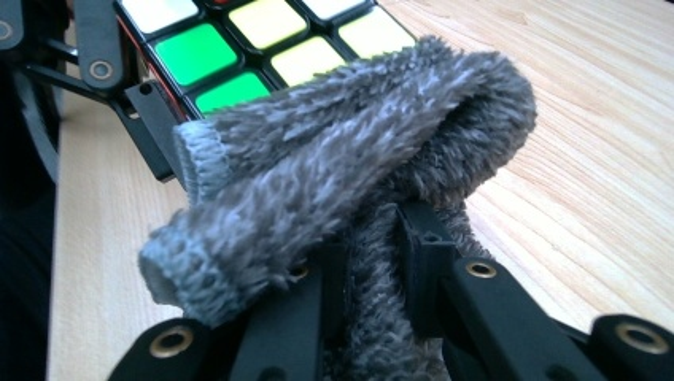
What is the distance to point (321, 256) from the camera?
0.239 feet

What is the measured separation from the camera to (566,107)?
0.258 metres

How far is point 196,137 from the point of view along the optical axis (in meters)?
0.067

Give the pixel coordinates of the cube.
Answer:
(263,40)

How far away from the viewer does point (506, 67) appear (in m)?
0.086

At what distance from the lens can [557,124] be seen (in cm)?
24.5

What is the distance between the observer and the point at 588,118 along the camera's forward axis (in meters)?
0.250

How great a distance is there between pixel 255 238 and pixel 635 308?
18.8 centimetres

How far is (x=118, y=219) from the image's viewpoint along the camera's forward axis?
0.620 ft

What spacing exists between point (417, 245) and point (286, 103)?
1.62 inches

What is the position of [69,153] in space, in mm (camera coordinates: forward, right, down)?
(221, -173, -24)

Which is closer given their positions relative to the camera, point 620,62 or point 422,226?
point 422,226

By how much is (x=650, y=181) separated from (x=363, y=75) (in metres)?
0.229

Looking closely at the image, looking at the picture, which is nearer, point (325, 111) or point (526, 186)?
point (325, 111)

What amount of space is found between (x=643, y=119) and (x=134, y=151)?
355mm

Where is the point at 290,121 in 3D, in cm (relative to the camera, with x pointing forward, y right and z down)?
(7.3, -1.0, -1.4)

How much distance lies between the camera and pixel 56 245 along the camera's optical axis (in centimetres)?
17.8

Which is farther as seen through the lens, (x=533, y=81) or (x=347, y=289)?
(x=533, y=81)
